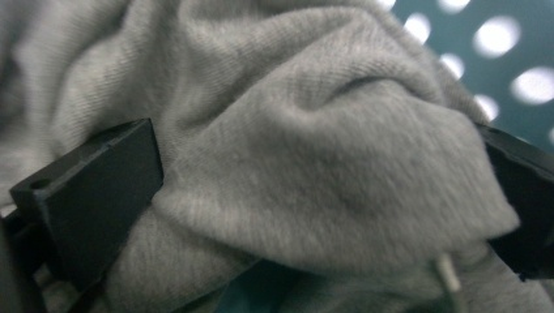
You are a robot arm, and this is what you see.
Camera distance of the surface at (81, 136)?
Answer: About 3 in.
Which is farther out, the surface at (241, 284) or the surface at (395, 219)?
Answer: The surface at (241, 284).
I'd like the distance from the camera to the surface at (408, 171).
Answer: About 3 in.
